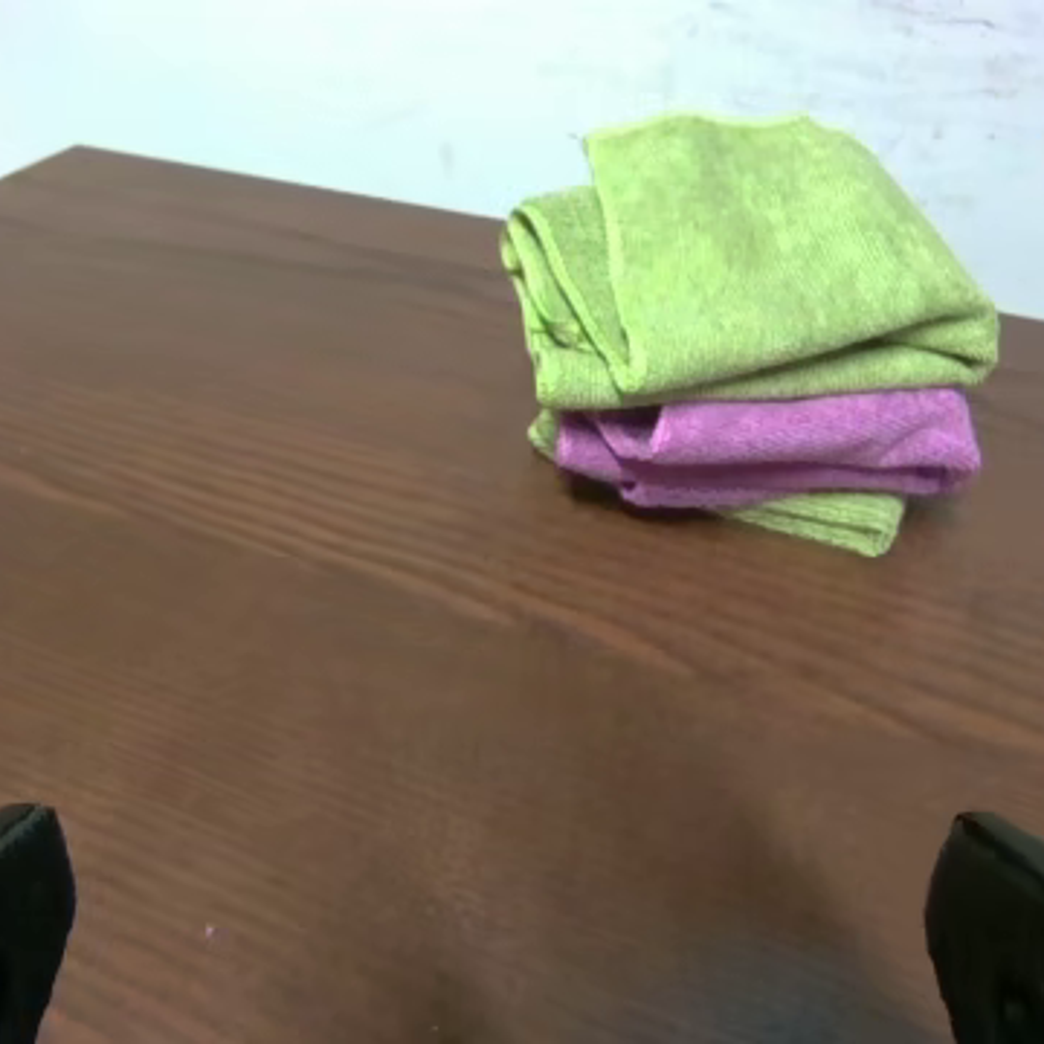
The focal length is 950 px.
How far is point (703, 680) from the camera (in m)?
0.316
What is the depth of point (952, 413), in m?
0.331
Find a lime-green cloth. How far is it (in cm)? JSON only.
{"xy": [848, 520], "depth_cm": 36.0}
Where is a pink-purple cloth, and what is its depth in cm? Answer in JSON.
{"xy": [694, 453], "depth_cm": 32.4}
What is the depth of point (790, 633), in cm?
33.6
